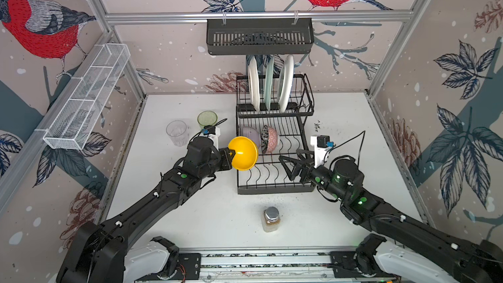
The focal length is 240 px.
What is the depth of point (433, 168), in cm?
86.5
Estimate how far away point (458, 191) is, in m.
0.759
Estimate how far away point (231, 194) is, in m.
0.900
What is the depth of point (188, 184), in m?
0.598
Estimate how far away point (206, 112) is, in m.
1.046
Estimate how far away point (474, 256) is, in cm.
43.6
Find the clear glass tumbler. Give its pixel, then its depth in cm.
(177, 130), 104.9 cm
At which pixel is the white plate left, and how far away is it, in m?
(253, 77), 0.781 m
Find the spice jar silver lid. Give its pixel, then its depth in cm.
(271, 221), 73.4 cm
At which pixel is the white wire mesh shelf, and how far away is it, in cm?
(99, 74), 86.9 cm
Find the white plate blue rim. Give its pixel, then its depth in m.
(286, 86), 0.774 m
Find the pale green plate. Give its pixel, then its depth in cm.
(269, 76), 77.7 cm
